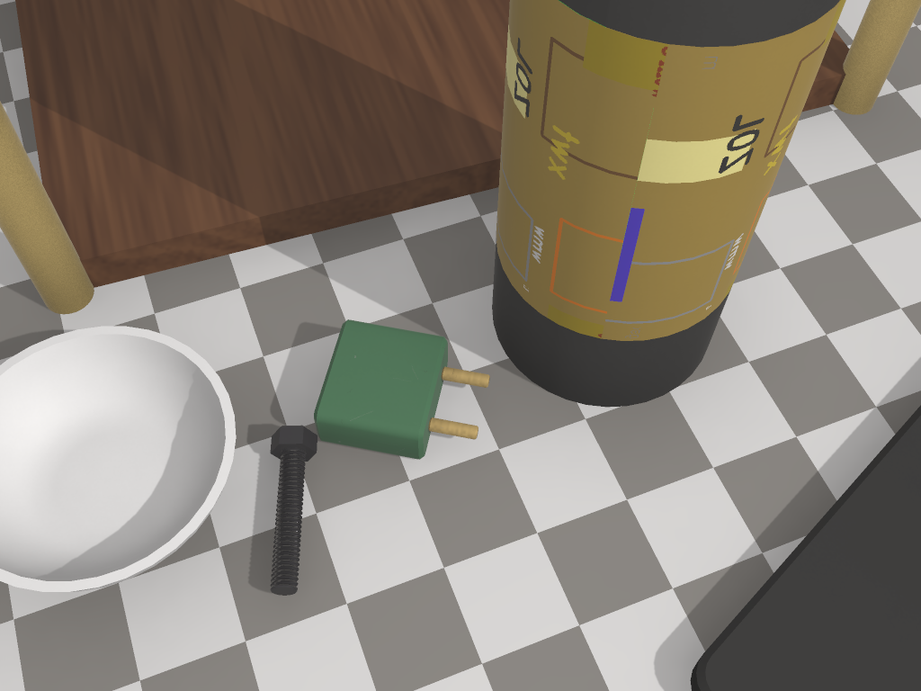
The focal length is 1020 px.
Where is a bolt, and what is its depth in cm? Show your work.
Position in the image: (290, 503)
Opposite edges: (281, 595), (295, 425)
Size in the image = √((295 - 281)² + (595 - 425)²) = 171 px
Real size ≈ 5.2 cm
Depth = focal length × real size / size in the image = 1020 × 5.2 / 171 = 31.0 cm
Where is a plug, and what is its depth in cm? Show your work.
Position in the image: (388, 390)
Opposite edges: (390, 454), (414, 331)
Size in the image = √((414 - 390)² + (454 - 331)²) = 125 px
Real size ≈ 4.0 cm
Depth = focal length × real size / size in the image = 1020 × 4.0 / 125 = 32.6 cm
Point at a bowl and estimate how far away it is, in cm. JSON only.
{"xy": [106, 455], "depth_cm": 31.8}
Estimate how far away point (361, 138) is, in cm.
37.5
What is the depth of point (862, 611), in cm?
28.5
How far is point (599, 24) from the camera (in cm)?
21.0
